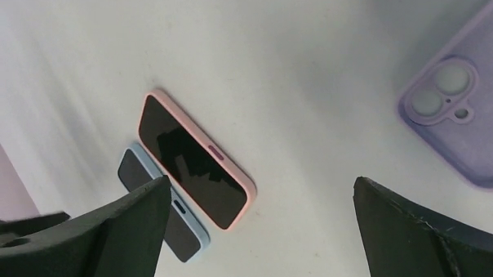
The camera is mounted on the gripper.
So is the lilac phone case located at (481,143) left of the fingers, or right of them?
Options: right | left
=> right
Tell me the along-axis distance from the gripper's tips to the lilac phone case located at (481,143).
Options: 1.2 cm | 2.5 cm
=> 2.5 cm
